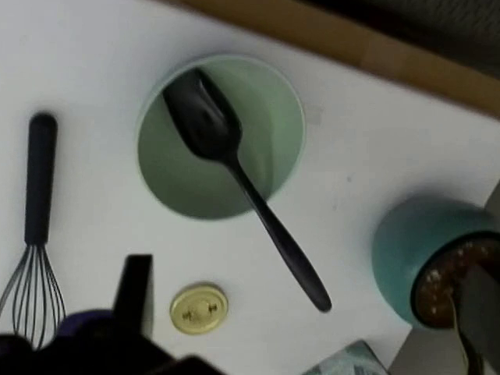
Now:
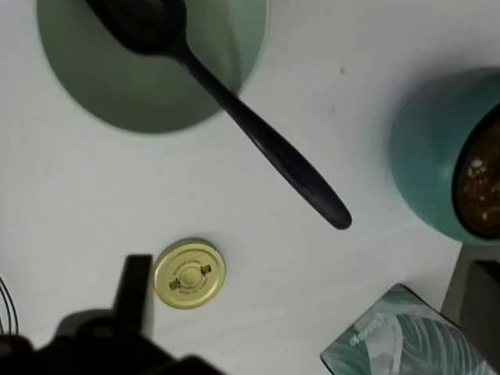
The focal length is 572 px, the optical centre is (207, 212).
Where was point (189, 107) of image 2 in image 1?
[229, 202]
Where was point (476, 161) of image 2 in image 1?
[435, 272]
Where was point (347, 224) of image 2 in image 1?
[327, 308]
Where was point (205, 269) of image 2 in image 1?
[212, 307]
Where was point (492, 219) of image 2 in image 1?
[439, 313]
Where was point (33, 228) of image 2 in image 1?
[90, 259]
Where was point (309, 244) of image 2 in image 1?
[296, 301]
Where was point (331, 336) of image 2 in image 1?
[299, 371]
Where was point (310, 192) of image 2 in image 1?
[306, 285]
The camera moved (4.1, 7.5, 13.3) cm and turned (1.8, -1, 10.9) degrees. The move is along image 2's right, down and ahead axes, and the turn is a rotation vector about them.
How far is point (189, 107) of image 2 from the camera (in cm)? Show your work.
Same point in image 1: (229, 202)
Lens distortion: small
With the camera's turn undone = (229, 202) rotated by (-1.8, 1, -10.9) degrees = (238, 215)
Shift in y = 215 − 107 = 108 px
Pixels from centre = 215 − 212 = 3 px
Depth = (focal length × move down − pixels from centre × move ahead) / shift = (572 × 7.5 − 3 × 13.3) / 108 = (4290 − 39.9) / 108 = 4250.1 / 108 = 39.4 cm
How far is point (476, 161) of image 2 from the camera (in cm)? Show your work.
Same point in image 1: (435, 272)
Lens distortion: small
With the camera's turn undone = (435, 272) rotated by (-1.8, 1, -10.9) degrees = (456, 245)
Shift in y = 245 − 161 = 84 px
Pixels from centre = 245 − 212 = 33 px
Depth = (focal length × move down − pixels from centre × move ahead) / shift = (572 × 7.5 − 33 × 13.3) / 84 = (4290 − 438.9) / 84 = 3851.1 / 84 = 45.8 cm
